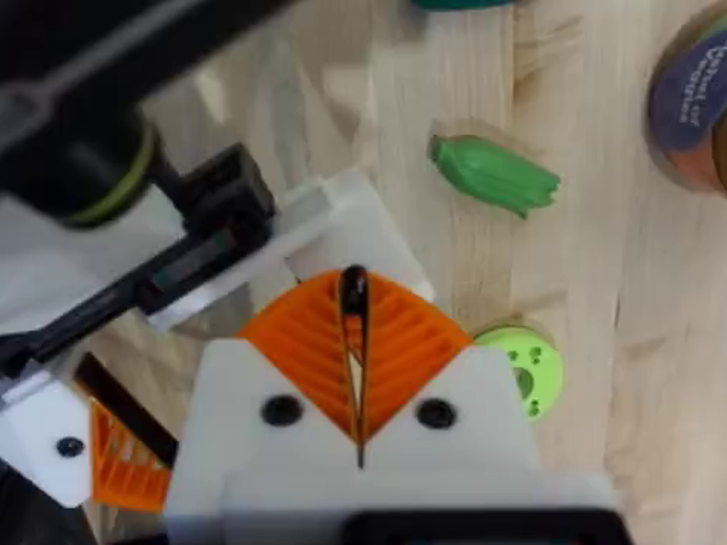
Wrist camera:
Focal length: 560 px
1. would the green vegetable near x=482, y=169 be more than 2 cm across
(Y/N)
Y
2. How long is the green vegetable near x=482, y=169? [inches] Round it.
~4 in
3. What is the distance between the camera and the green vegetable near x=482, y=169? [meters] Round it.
~0.35 m
